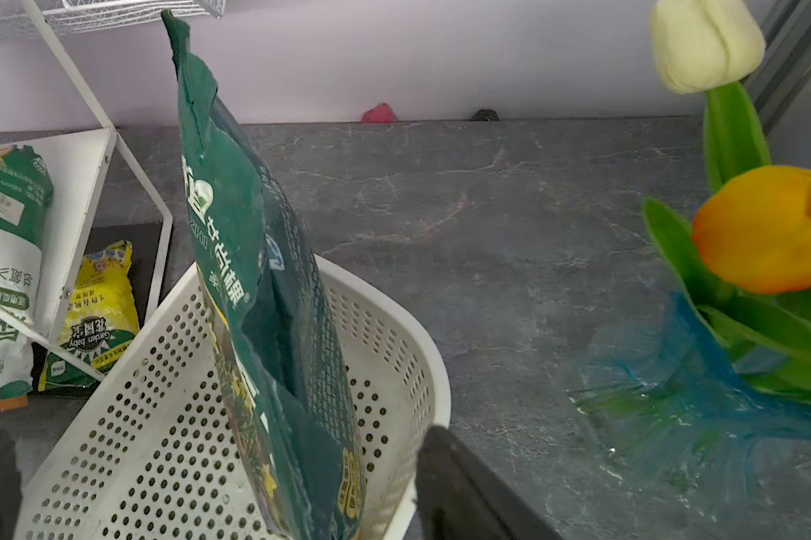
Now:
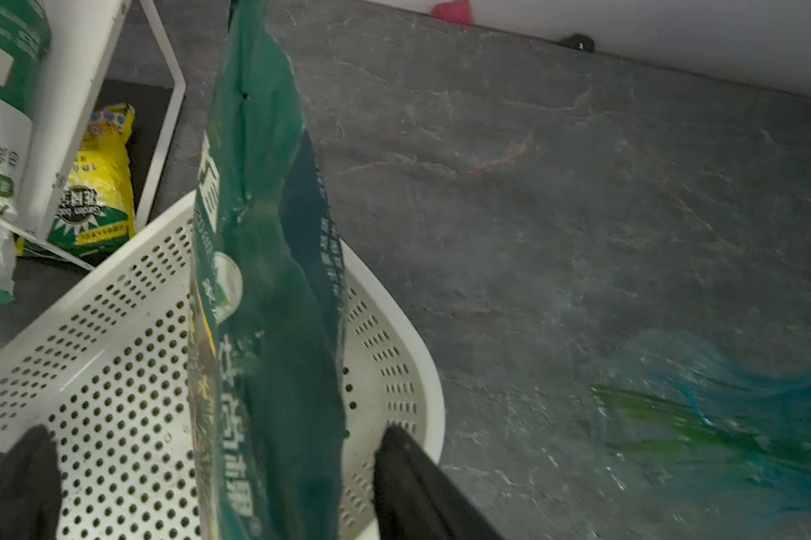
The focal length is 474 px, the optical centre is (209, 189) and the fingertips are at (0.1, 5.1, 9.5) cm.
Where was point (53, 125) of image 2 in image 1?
[58, 251]
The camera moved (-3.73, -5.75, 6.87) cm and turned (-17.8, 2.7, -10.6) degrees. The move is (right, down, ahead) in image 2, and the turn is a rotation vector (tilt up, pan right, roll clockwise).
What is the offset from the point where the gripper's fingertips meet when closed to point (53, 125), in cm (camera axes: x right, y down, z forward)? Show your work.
Same point in image 1: (58, 251)
Lens distortion: small, but non-square pixels can throw off triangulation
Depth ≈ 31.0 cm
Right of the camera ≈ -10.3 cm
Down from the camera ≈ -3.9 cm
Offset = (right, down, depth) - fingertips = (-10.3, -3.9, 31.0) - (0.1, 5.1, 9.5) = (-10.4, -9.0, 21.5) cm
Between the fingers? no
